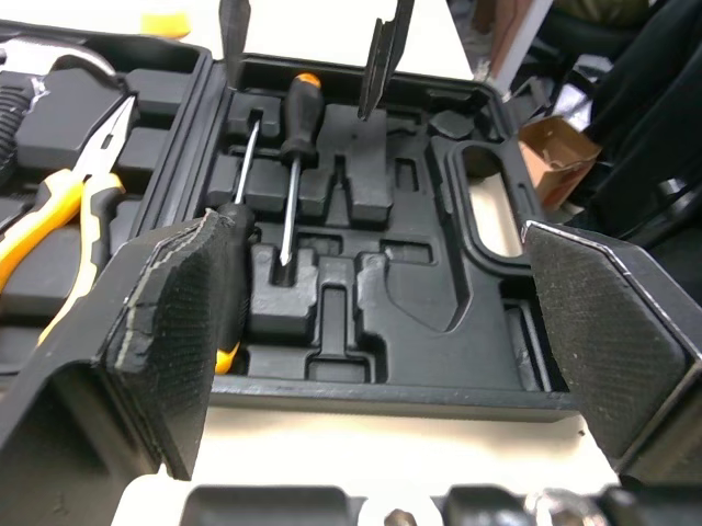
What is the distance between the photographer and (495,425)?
0.186 m

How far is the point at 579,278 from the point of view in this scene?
7.9cm

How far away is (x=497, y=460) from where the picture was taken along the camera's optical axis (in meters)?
0.176

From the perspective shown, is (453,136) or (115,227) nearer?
(115,227)

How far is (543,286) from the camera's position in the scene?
0.094m

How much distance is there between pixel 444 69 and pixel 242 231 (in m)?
0.289

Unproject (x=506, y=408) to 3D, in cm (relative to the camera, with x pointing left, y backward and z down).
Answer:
(-6.3, -17.3, 5.9)

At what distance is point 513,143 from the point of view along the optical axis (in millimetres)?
274

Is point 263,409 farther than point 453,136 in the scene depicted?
No

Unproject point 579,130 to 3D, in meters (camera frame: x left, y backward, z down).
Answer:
(-0.596, -1.112, -0.341)

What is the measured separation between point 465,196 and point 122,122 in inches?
7.77

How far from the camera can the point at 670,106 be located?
2.572 feet

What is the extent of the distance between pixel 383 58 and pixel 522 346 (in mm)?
161

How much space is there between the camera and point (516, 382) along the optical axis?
18.4cm

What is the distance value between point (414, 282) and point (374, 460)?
0.087 metres

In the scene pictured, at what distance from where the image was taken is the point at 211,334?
83 mm

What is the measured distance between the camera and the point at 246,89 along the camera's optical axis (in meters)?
0.283

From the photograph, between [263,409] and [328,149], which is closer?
[263,409]

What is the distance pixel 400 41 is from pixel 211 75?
0.409 feet

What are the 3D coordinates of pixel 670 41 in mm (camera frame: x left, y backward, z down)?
(-653, -869, -450)
